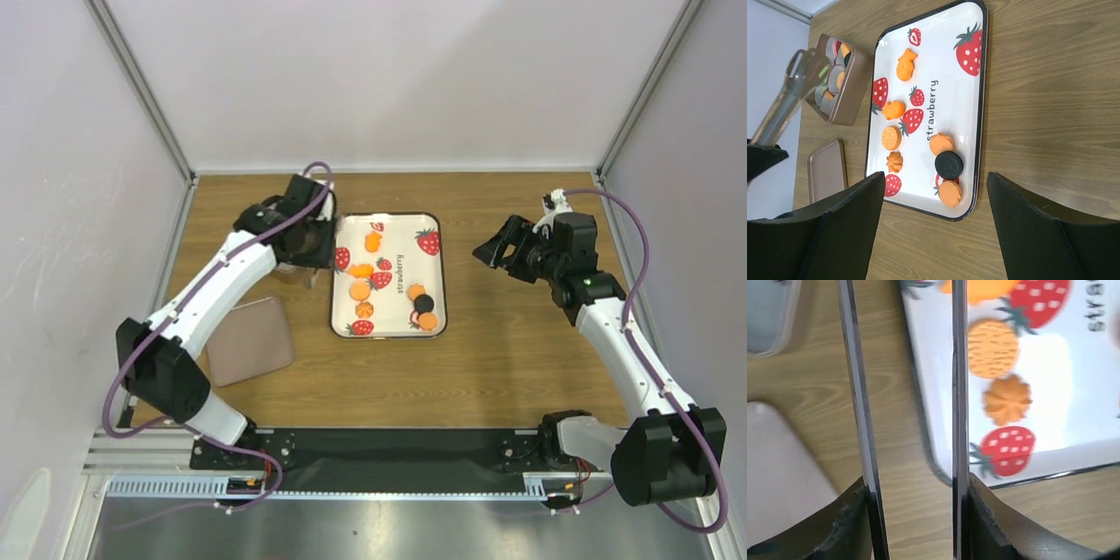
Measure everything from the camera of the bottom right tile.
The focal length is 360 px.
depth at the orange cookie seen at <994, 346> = 302mm
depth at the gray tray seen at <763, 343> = 276mm
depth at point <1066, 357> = 320mm
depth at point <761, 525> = 341mm
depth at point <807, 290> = 295mm
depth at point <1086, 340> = 317mm
